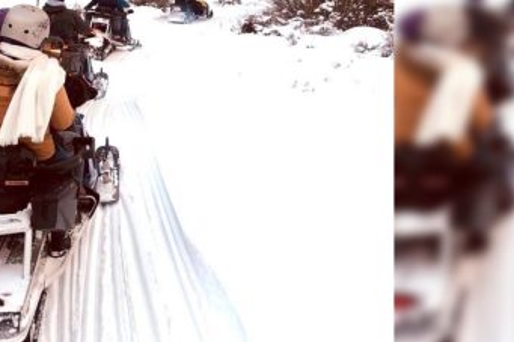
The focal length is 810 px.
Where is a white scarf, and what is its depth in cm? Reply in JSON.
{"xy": [30, 94], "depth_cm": 407.7}
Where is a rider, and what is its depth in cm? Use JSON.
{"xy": [20, 98], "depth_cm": 408.4}
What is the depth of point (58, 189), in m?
4.075
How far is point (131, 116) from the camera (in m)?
4.554
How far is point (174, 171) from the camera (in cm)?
454.5
